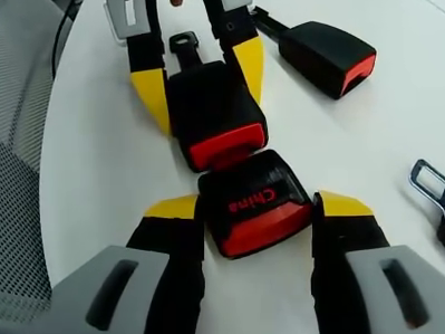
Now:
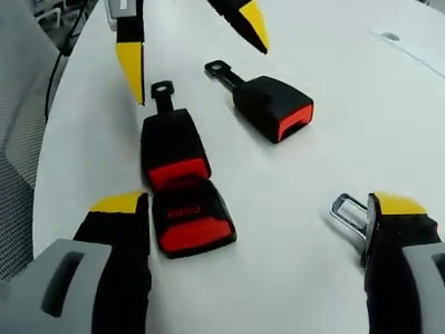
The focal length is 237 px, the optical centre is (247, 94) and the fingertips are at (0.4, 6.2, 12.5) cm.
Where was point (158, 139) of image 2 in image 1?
[197, 100]
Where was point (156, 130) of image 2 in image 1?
[191, 88]
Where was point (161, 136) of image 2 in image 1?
[199, 97]
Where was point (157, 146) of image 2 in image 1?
[196, 113]
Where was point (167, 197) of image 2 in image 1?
[223, 179]
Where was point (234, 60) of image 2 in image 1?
[269, 6]
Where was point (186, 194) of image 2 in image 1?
[249, 175]
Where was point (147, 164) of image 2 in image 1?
[185, 138]
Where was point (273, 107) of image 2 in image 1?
[334, 57]
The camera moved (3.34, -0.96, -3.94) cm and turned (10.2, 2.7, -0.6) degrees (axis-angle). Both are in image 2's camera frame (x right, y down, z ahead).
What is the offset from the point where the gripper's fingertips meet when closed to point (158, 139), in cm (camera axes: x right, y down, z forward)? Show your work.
In image 1: (197, 100)
Lens distortion: too large to triangulate
Depth ~ 17.3 cm
Right of the camera ~ -6.9 cm
Down from the camera ~ 3.4 cm
From the fingertips = (right, down, depth) - fingertips = (-6.9, 3.4, 17.3) - (0.4, 6.2, 12.5) = (-7.3, -2.8, 4.8) cm
Between the fingers? no
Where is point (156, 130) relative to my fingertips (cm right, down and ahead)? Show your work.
In image 1: (191, 88)
Lens distortion: too large to triangulate
Depth ~ 18.2 cm
Right of the camera ~ -7.4 cm
Down from the camera ~ 2.9 cm
From the fingertips = (right, down, depth) - fingertips = (-7.4, 2.9, 18.2) - (0.4, 6.2, 12.5) = (-7.8, -3.3, 5.7) cm
Between the fingers? no
